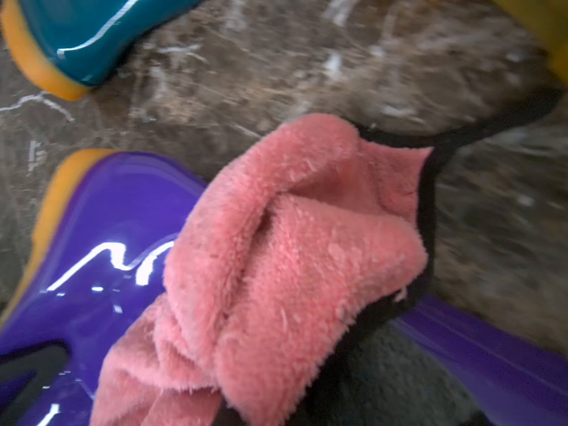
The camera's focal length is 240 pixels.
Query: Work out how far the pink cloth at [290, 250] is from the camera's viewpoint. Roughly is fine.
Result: 7 centimeters
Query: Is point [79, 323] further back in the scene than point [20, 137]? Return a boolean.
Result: False
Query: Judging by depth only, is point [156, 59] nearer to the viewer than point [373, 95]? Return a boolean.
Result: False
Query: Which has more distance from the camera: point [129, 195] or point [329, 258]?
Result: Point [129, 195]
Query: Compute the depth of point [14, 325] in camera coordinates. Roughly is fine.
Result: 12 centimeters
